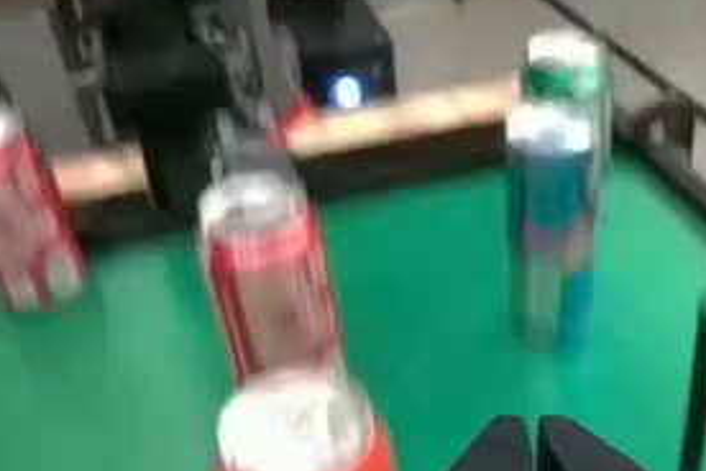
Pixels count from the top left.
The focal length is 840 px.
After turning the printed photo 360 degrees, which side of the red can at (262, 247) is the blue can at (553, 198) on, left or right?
right

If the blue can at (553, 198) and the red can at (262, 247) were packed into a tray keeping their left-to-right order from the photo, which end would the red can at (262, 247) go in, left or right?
left

